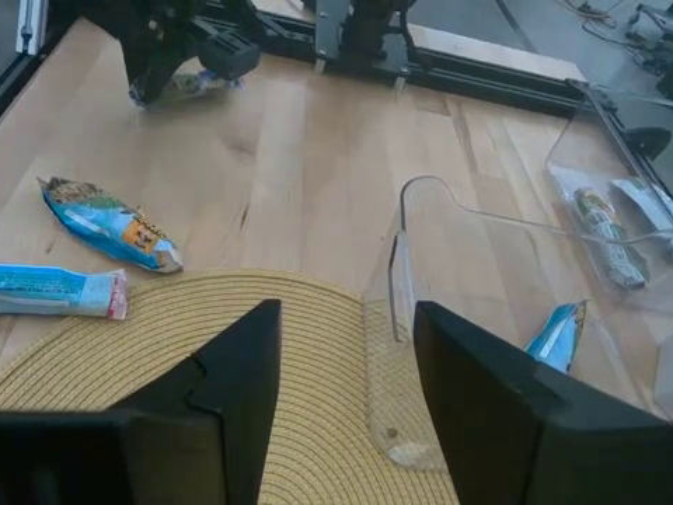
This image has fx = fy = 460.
point [400, 173] camera depth = 49 cm
point [640, 52] to point [641, 215] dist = 401 cm
point [640, 52] depth estimate = 366 cm
point [424, 351] depth (from camera) = 10 cm
